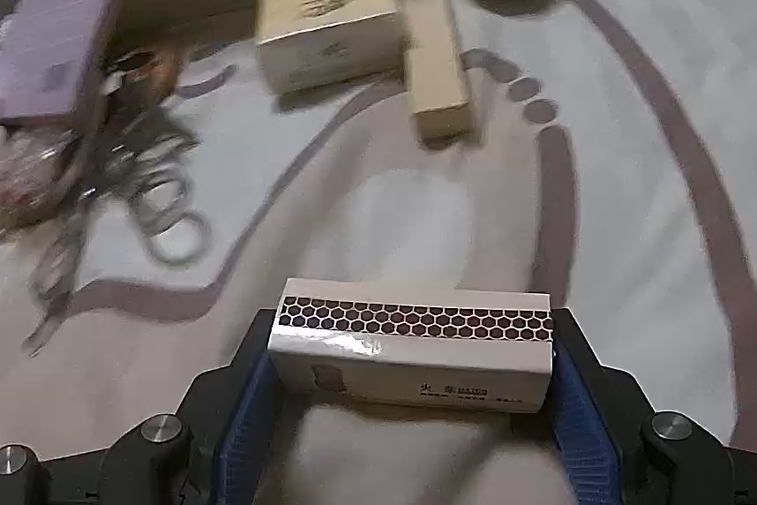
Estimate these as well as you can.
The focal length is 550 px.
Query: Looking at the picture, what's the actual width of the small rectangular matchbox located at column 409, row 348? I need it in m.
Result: about 0.025m
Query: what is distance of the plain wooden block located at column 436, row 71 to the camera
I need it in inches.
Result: about 7.0in
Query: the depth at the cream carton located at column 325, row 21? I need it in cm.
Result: about 18.5cm
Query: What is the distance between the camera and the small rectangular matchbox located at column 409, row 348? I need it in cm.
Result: about 9.9cm
